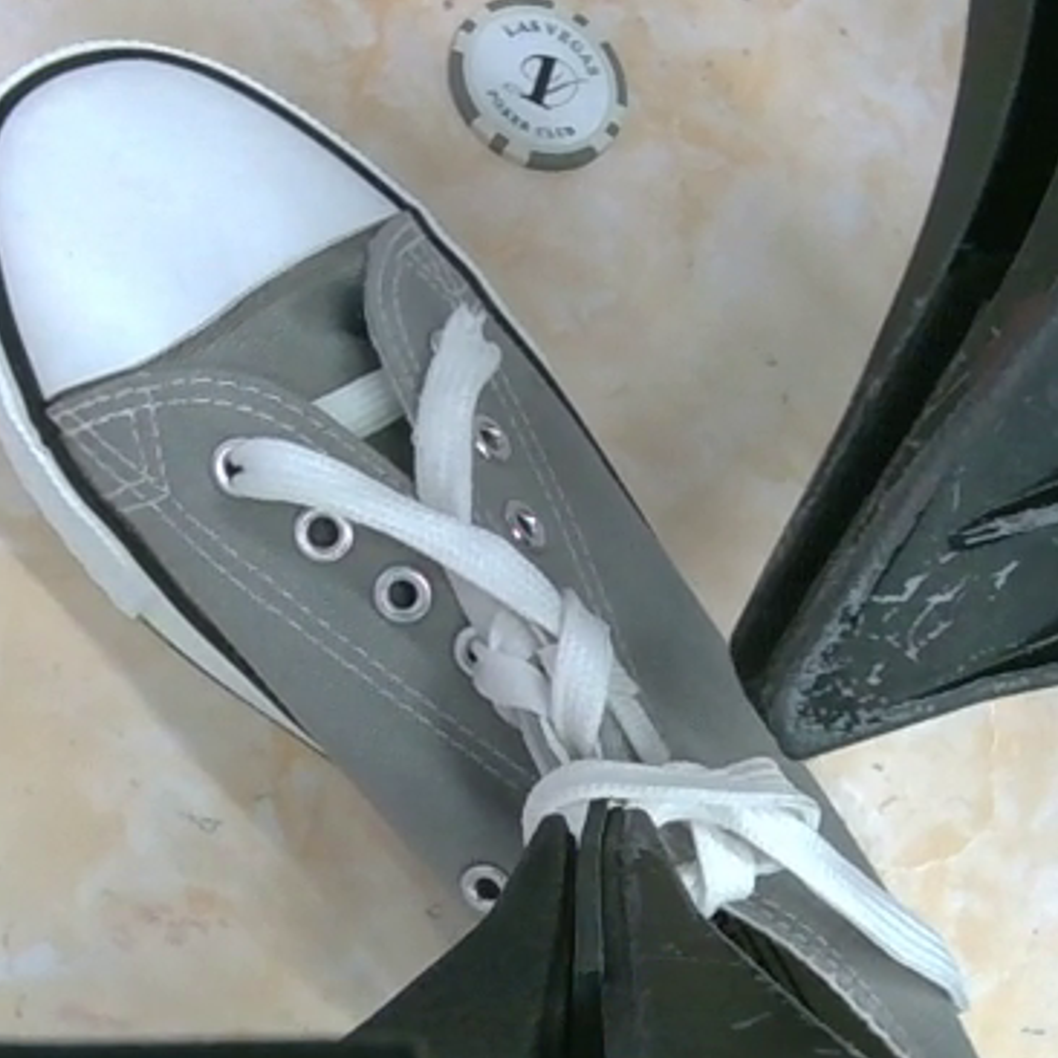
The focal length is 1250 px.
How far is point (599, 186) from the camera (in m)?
0.28
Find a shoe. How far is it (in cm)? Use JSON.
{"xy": [302, 449], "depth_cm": 19.0}
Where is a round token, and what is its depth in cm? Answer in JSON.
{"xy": [539, 88], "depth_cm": 27.2}
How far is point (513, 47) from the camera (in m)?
0.27
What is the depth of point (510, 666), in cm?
19.0
